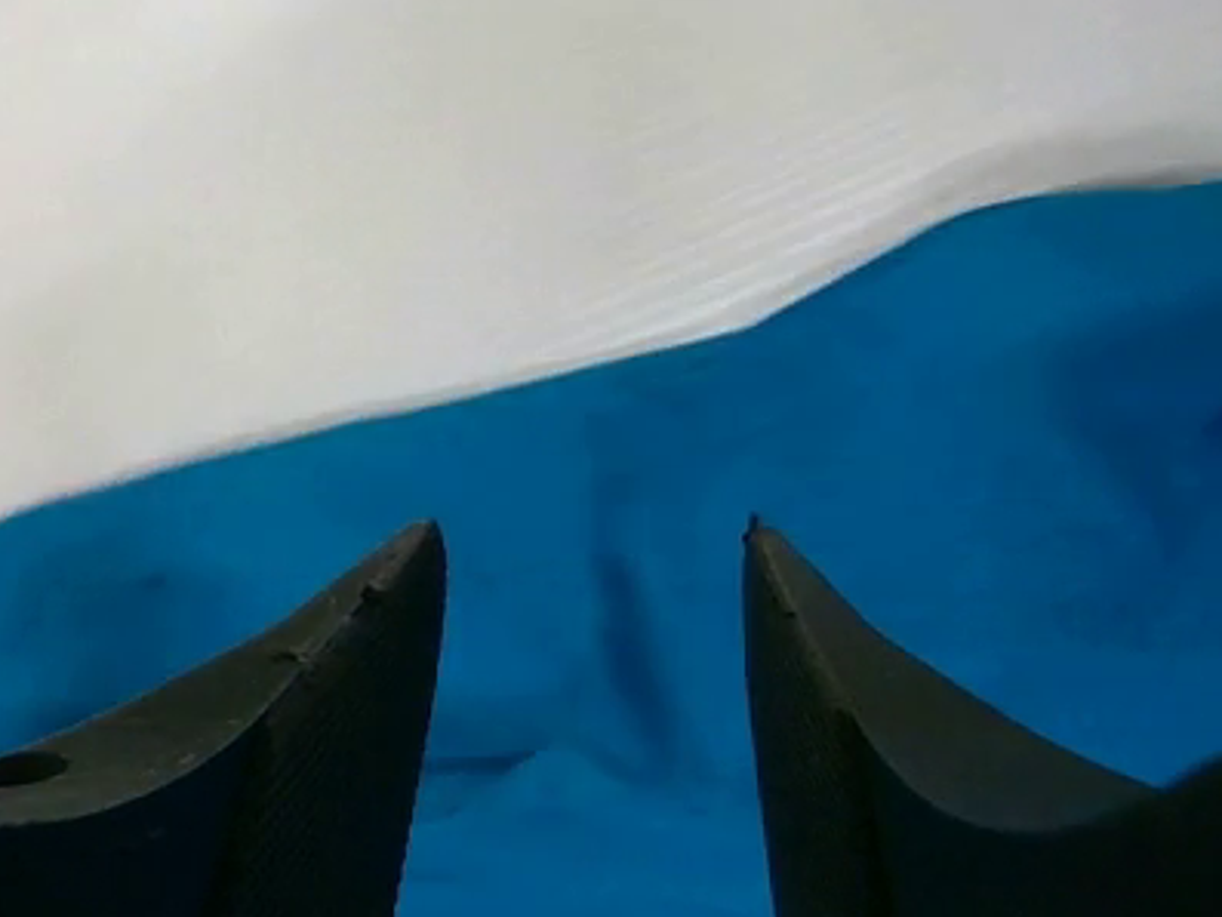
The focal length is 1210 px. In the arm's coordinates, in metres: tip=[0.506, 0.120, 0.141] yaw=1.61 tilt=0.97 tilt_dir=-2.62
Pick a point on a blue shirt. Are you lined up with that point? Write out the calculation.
Blue shirt: at (1011, 469)
Going straight down, the gripper lands at: (929, 468)
Gap right in the picture ~ 0.017 m
Gap up in the picture ~ 0.000 m
Picture right, in the arm's axes = (cos(yaw), sin(yaw)) = (cos(1.61), sin(1.61)) = (-0.039, 0.999)
Picture up, in the arm's axes = (-sin(yaw), cos(yaw)) = (-0.999, -0.039)
Move = gap right * picture right + gap up * picture up = 0.017 * (-0.039, 0.999) + 0.000 * (-0.999, -0.039) = (-0.001, 0.017) m
New position = tip + move = (0.506, 0.120) + (-0.001, 0.017) = (0.505, 0.137) m
Distance to move = sqrt((-0.001)**2 + 0.017**2) = 0.017 m
Lined up (within 0.02 m)? 0.017 < 0.02, so yes
